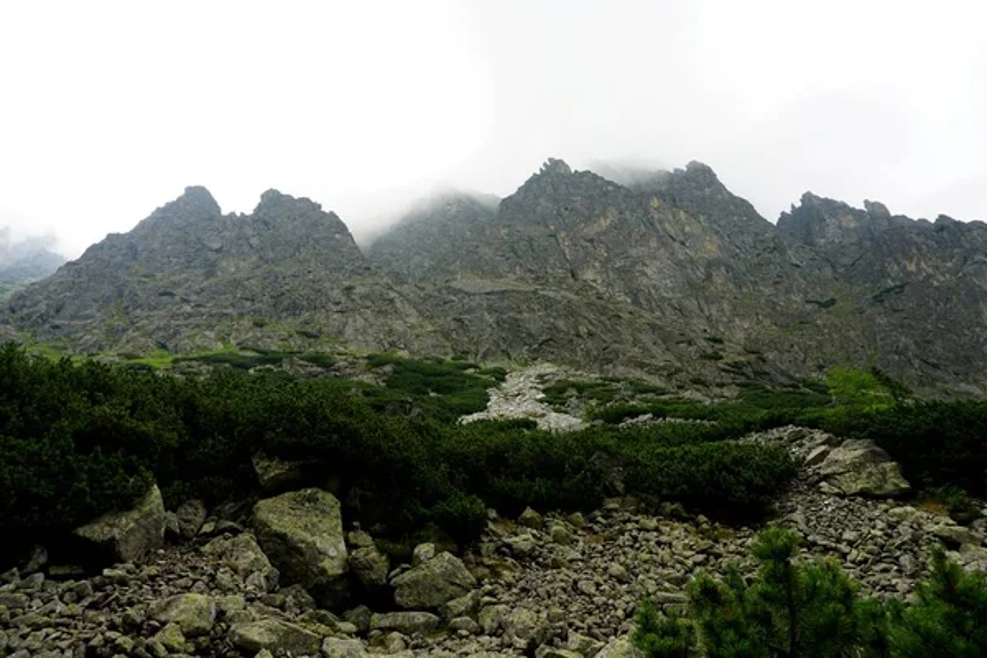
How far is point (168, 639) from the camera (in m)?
5.633
